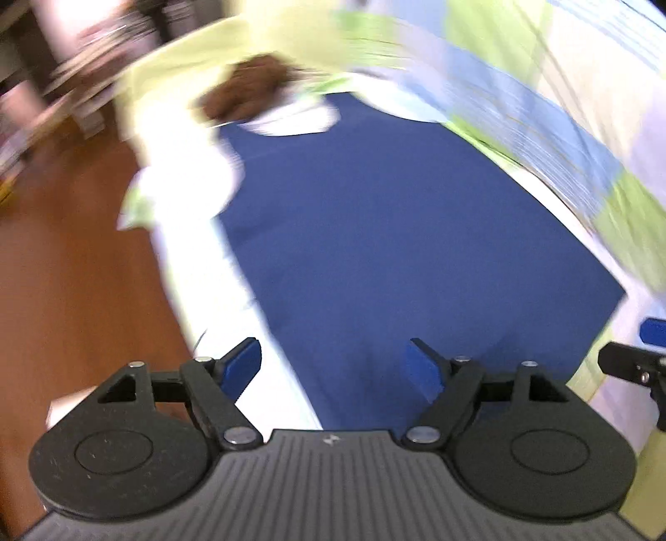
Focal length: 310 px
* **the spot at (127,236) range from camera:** 110.0cm
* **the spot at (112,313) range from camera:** 92.6cm
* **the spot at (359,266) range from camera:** 36.1cm
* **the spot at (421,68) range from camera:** 48.7cm
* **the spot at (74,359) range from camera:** 85.0cm
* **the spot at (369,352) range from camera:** 31.2cm
